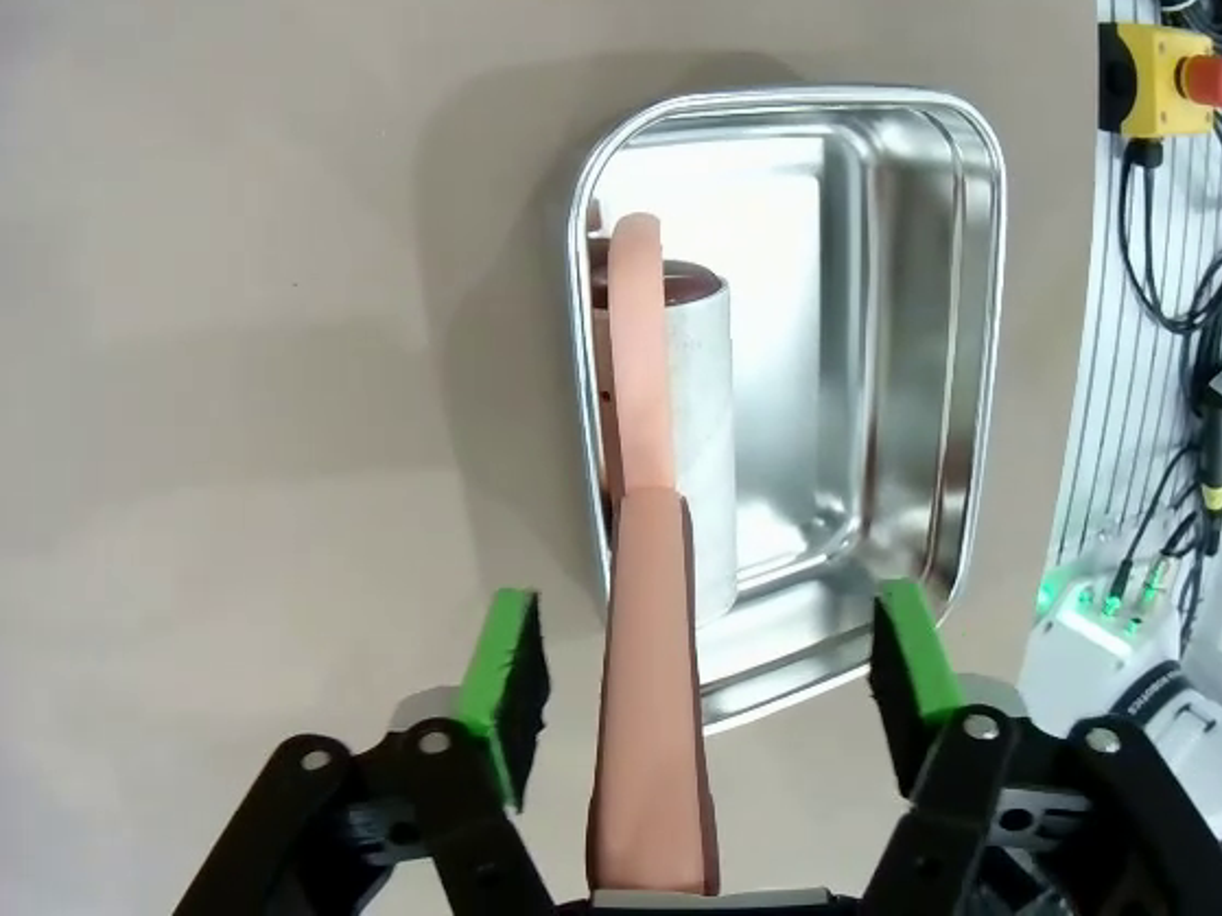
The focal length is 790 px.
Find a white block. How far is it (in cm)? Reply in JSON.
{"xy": [700, 394], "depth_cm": 20.1}
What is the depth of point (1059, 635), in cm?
61.9
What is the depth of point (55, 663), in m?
0.19
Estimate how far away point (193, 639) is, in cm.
20.8
